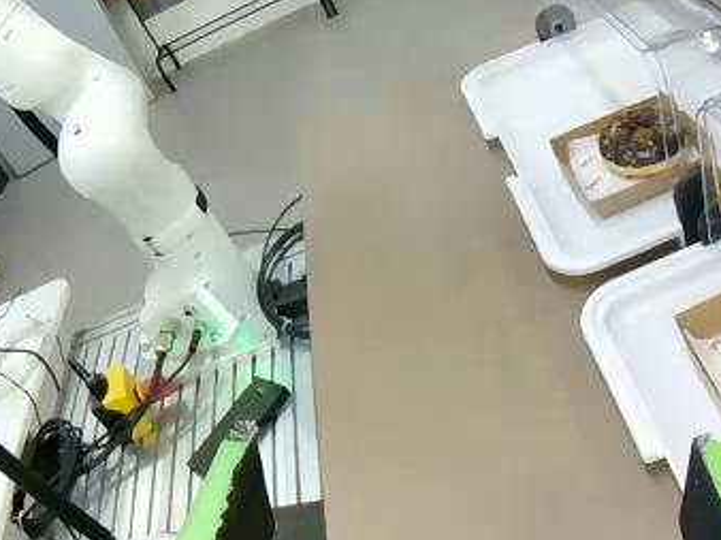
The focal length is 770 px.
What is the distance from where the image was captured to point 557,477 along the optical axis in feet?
1.836

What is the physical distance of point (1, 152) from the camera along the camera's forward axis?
4.317m

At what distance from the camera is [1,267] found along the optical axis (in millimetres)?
3510

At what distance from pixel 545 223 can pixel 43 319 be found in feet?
2.933

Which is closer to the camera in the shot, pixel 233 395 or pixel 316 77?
pixel 233 395

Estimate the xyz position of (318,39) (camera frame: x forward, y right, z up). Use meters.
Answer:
(3.799, -0.223, 1.160)

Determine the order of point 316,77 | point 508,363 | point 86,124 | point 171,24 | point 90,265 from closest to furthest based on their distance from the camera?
point 508,363 → point 86,124 → point 90,265 → point 316,77 → point 171,24

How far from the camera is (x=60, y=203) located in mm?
3766

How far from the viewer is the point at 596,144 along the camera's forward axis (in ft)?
2.645

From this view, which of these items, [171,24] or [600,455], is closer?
[600,455]

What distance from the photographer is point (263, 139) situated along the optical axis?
3201 mm

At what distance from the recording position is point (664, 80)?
0.562 meters

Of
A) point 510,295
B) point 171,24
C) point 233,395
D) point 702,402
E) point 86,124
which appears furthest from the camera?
point 171,24

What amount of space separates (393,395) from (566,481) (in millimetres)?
194

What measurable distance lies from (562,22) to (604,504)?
0.683 metres

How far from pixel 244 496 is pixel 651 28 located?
60.1 centimetres

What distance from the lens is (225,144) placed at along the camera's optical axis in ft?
10.946

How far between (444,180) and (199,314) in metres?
0.395

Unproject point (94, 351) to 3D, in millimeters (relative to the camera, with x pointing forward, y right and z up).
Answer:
(1221, -438, -134)

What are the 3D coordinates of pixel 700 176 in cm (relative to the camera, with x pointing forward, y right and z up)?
(60.9, 28.8, 7.9)

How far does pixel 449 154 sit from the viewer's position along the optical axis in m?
0.945

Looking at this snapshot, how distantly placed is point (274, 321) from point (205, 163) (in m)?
2.334

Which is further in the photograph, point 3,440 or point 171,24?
point 171,24
